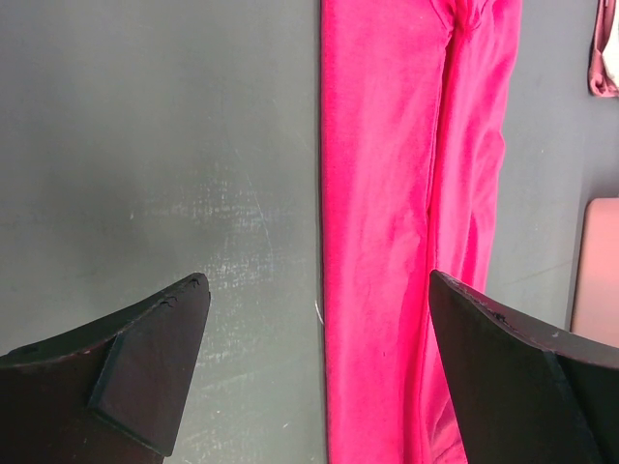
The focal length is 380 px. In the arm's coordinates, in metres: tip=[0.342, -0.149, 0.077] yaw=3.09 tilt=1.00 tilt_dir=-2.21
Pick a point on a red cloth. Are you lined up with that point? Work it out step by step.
Red cloth: pixel (418, 70)
Spot straight below the gripper: (240, 261)
Gap right in the image ≈ 0.127 m
Gap up in the image ≈ 0.118 m
Image right, in the arm's axes = (cos(yaw), sin(yaw)) = (cos(3.09), sin(3.09)) = (-0.999, 0.052)
Image up, in the arm's axes = (-sin(yaw), cos(yaw)) = (-0.052, -0.999)
Move = gap right × image right + gap up × image up = 0.127 × (-0.999, 0.052) + 0.118 × (-0.052, -0.999) = (-0.133, -0.111) m
Target = tip + move = (0.342, -0.149) + (-0.133, -0.111) = (0.209, -0.260) m
Length of the move = √((-0.133)² + (-0.111)²) = 0.173 m
Lined up (within 0.02 m)? 0.173 ≥ 0.02, so no
